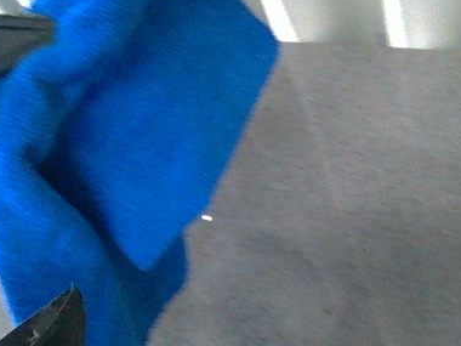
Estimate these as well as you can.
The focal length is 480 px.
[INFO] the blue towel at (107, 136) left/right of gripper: left
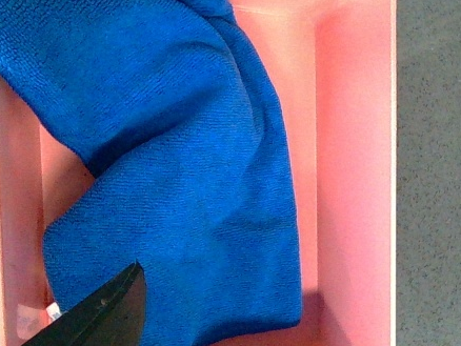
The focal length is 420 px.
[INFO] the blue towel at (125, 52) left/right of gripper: left
